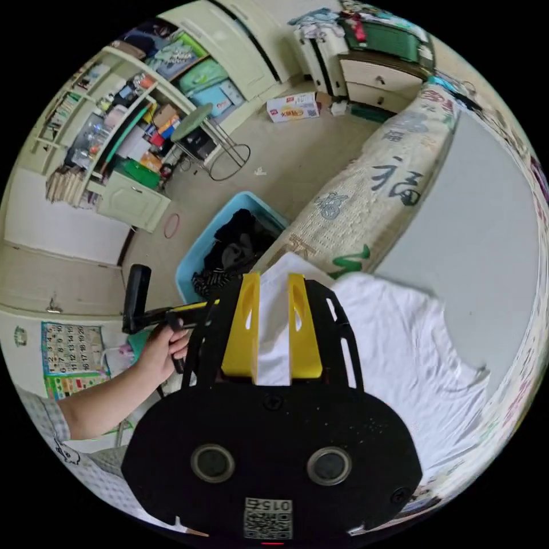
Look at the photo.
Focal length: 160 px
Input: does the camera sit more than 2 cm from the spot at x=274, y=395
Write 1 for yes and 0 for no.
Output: 1
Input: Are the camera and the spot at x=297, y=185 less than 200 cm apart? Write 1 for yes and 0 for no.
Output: 1
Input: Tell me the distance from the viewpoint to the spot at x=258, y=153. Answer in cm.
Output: 120.3 cm.
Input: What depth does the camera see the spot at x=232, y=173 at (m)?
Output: 1.284 m.
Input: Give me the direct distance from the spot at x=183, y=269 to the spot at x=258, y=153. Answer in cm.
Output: 120.0 cm.
